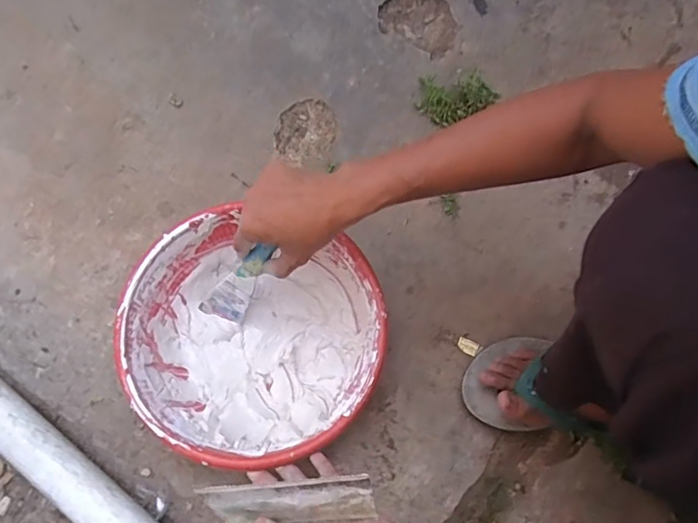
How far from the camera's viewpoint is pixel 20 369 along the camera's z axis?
58.6cm

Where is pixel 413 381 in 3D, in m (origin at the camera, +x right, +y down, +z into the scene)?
(0.073, 0.137, 0.590)

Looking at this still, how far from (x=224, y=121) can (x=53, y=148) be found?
0.221 metres

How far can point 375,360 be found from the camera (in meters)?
0.503

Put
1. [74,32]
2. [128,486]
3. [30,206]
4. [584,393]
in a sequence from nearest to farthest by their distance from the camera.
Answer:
[584,393] → [128,486] → [30,206] → [74,32]

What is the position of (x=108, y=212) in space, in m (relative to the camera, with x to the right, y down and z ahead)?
(-0.297, -0.061, 0.640)

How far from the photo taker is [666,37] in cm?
71.1

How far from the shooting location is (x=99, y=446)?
1.853 feet

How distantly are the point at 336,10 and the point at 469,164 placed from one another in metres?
0.420

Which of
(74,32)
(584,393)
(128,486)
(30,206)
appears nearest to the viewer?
(584,393)

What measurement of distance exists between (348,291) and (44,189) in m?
0.403

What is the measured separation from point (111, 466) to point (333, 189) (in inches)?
15.52

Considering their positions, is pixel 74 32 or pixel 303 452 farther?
pixel 74 32

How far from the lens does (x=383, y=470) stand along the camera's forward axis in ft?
1.863

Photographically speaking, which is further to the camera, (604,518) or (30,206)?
(30,206)

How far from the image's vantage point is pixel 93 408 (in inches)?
22.72

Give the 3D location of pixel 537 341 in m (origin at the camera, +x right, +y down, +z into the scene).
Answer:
(0.215, 0.091, 0.591)

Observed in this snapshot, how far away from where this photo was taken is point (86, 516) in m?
0.491

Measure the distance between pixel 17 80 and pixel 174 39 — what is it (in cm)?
21.4

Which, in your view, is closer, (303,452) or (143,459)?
(303,452)

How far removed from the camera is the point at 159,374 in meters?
0.545

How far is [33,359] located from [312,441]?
0.345 meters

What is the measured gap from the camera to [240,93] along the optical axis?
0.673m
